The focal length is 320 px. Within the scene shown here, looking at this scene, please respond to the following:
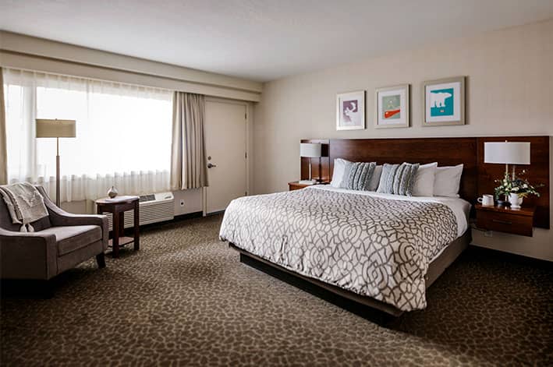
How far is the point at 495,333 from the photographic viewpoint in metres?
2.28

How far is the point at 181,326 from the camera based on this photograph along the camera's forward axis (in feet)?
7.90

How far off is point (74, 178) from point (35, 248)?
1966 mm

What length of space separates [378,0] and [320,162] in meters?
2.99

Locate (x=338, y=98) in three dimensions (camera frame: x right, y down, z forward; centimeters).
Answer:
(103, -142, 535)

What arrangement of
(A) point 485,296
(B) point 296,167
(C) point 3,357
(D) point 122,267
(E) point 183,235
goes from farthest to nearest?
(B) point 296,167
(E) point 183,235
(D) point 122,267
(A) point 485,296
(C) point 3,357

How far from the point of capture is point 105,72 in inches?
180

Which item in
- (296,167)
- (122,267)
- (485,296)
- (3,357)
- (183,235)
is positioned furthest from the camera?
(296,167)

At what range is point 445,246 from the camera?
9.82ft

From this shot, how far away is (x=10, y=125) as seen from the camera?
392 cm

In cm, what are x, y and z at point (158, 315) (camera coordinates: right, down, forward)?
(-94, 106, 257)

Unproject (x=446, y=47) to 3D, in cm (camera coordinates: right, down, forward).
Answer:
(219, -176, 414)

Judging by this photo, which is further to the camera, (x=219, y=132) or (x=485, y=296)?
(x=219, y=132)

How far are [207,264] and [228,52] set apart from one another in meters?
2.94

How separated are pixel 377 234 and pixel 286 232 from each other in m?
0.89

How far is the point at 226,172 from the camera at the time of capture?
6.63 metres

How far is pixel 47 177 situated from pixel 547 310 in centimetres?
558

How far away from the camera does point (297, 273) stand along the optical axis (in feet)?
9.52

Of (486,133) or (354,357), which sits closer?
(354,357)

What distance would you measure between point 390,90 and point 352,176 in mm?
1413

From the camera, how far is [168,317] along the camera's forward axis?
253 cm

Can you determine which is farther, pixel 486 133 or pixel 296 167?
pixel 296 167

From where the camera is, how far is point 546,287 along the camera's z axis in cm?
303
